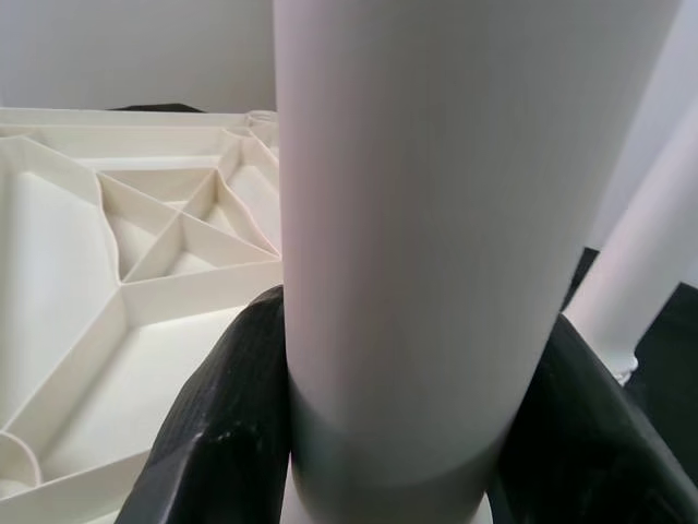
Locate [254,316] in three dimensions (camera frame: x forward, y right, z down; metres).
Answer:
(0.071, -0.015, 0.009)

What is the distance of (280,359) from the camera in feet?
0.21

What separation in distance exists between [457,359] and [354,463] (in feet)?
0.07

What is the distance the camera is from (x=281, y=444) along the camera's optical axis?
6.2 cm

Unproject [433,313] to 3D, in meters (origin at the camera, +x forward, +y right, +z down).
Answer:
(0.051, 0.010, 0.007)

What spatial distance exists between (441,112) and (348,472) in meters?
0.05

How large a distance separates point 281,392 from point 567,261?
0.04 metres

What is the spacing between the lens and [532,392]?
0.06 metres

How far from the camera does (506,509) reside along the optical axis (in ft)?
0.21

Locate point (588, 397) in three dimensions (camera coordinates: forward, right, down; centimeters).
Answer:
(5.6, 3.1, 1.8)

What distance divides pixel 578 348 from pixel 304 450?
0.04m

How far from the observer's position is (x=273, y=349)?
0.211ft

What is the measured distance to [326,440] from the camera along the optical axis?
62 millimetres

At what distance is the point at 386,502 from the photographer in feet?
0.21

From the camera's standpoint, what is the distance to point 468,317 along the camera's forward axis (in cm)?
5.1

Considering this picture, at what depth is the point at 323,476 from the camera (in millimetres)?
65

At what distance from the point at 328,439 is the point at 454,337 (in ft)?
0.08
